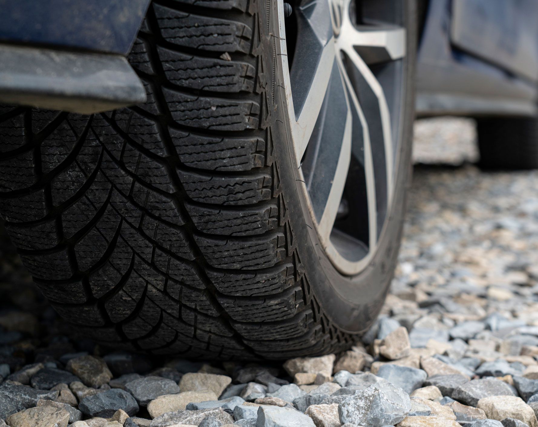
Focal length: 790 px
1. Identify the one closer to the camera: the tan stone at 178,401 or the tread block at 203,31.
the tread block
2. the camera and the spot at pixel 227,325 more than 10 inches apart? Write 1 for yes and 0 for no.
1
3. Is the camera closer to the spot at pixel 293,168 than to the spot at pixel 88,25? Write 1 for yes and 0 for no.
0
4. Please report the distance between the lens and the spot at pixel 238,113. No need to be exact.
about 17 inches
